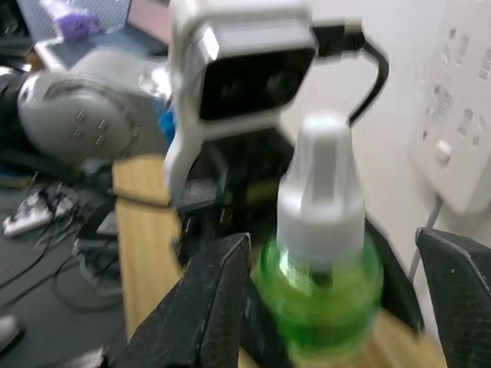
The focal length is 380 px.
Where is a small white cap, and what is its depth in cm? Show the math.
Location: (320, 194)
Edge pixels: (279, 190), (361, 190)
Apparent size = 361 - 279 = 82 px
Physical size: about 2.2 cm
Depth = focal length * physical size / apparent size = 380 * 2.2 / 82 = 10.2 cm
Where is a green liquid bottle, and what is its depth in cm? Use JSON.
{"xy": [318, 272], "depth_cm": 11.2}
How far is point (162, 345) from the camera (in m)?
0.060
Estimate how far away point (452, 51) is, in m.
0.281
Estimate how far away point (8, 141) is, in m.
0.228
